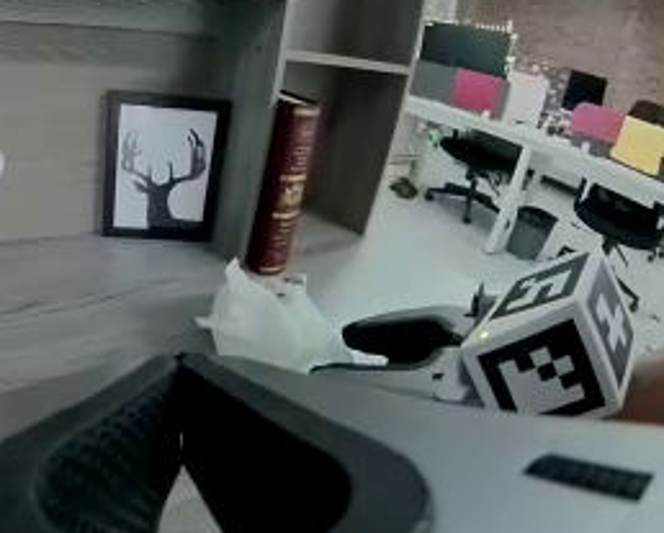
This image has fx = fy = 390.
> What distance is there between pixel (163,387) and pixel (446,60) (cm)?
291 centimeters
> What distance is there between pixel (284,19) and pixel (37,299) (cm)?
40 centimeters
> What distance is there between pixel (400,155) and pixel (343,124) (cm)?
273 centimeters
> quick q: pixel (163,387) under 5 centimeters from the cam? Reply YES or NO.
NO
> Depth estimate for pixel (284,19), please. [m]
0.35 meters
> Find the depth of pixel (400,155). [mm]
3251 millimeters
